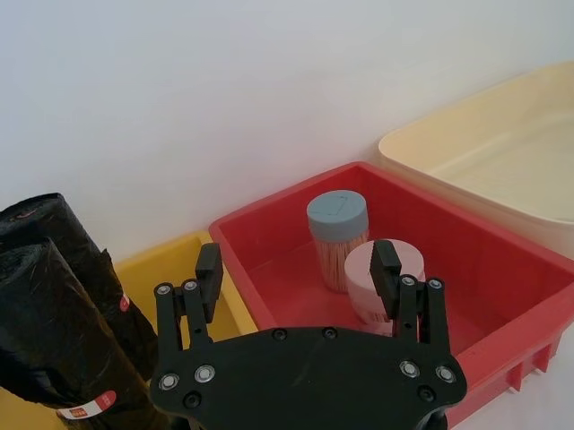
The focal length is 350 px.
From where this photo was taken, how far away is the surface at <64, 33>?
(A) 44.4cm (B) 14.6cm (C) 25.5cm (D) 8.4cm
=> C
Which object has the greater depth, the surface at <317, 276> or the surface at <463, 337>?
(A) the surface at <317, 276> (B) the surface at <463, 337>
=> A
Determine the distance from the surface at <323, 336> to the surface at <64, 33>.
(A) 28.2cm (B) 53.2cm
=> A
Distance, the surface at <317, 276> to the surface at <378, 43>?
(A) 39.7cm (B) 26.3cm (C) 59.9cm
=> B
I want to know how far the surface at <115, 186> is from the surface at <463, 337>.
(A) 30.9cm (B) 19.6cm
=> A
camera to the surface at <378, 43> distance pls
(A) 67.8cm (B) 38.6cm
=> B
